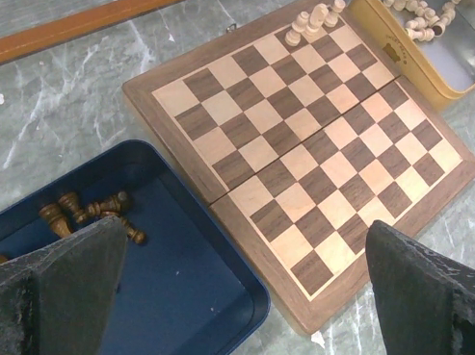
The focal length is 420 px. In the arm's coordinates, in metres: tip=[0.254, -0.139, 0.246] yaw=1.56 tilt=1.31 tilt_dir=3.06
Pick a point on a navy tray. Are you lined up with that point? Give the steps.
Navy tray: pixel (192, 301)
Spot straight below the gripper: (179, 301)
Error right in the image ≈ 0.011 m
Error up in the image ≈ 0.000 m
Image right, in the arm's axes = (cos(yaw), sin(yaw)) = (cos(1.56), sin(1.56)) = (0.011, 1.000)
Image up, in the arm's axes = (-sin(yaw), cos(yaw)) = (-1.000, 0.011)
Move = error right × image right + error up × image up = 0.011 × (0.011, 1.000) + 0.000 × (-1.000, 0.011) = (0.000, 0.011) m
Goal = tip + move = (0.254, -0.139) + (0.000, 0.011) = (0.254, -0.128) m
Distance to move = √(0.000² + 0.011²) = 0.011 m
Lined up (within 0.02 m)? 0.011 < 0.02, so yes
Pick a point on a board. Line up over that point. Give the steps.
Board: pixel (314, 149)
Spot straight below the gripper: (179, 301)
Error right in the image ≈ 0.120 m
Error up in the image ≈ 0.151 m
Image right, in the arm's axes = (cos(yaw), sin(yaw)) = (cos(1.56), sin(1.56)) = (0.011, 1.000)
Image up, in the arm's axes = (-sin(yaw), cos(yaw)) = (-1.000, 0.011)
Move = error right × image right + error up × image up = 0.120 × (0.011, 1.000) + 0.151 × (-1.000, 0.011) = (-0.150, 0.122) m
Goal = tip + move = (0.254, -0.139) + (-0.150, 0.122) = (0.104, -0.017) m
Distance to move = √((-0.150)² + 0.122²) = 0.193 m
Already lined up (within 0.02 m)? 0.193 ≥ 0.02, so no
